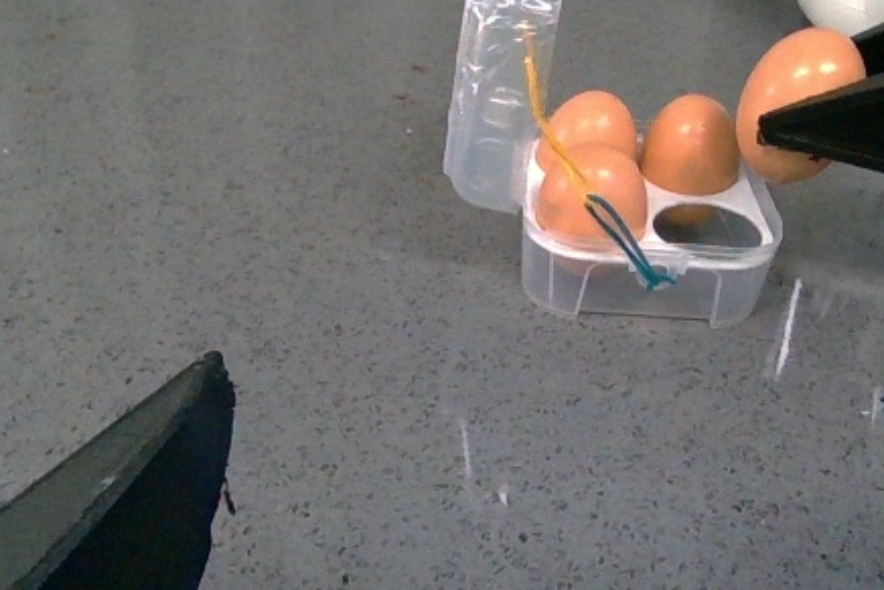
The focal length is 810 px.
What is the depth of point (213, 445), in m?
0.094
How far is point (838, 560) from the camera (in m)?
0.233
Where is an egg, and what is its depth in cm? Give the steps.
Pixel: (609, 171)
Endpoints: (541, 191), (646, 198)
Apparent size = √((646 - 541)² + (198 - 191)²) = 105 px
True size ≈ 3.9 cm
Depth = focal length · true size / apparent size = 810 · 3.9 / 105 = 30.1 cm
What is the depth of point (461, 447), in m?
0.260
